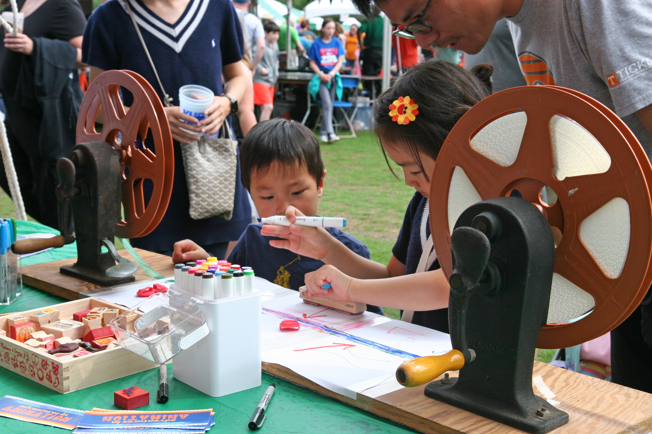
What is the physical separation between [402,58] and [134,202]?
578 centimetres

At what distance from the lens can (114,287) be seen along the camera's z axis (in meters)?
1.42

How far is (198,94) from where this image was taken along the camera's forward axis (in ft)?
5.98

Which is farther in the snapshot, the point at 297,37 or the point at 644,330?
the point at 297,37

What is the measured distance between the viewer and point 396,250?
159 cm

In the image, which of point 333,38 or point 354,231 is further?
point 333,38

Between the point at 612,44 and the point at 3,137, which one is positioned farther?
the point at 3,137

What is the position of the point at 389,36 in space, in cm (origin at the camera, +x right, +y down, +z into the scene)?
(86, -247, 774)

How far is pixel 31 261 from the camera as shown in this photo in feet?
5.76

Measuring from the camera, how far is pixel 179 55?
189cm

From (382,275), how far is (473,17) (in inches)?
29.0

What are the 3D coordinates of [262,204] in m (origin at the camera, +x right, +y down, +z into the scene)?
(-0.20, -0.04, 1.76)

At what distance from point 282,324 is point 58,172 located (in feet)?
2.41

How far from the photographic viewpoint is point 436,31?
1.24 meters

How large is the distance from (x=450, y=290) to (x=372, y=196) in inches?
196

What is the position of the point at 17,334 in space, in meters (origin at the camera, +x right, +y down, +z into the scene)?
(-0.56, 0.21, 1.02)

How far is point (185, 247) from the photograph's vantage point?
168 cm

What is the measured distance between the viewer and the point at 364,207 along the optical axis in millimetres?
5230

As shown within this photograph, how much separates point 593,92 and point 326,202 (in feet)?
14.0

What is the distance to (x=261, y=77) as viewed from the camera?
742 cm

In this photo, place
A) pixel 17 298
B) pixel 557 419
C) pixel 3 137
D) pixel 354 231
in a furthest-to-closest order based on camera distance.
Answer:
1. pixel 354 231
2. pixel 3 137
3. pixel 17 298
4. pixel 557 419

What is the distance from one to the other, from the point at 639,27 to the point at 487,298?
0.57 meters

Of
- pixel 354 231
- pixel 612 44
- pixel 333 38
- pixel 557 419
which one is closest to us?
pixel 557 419
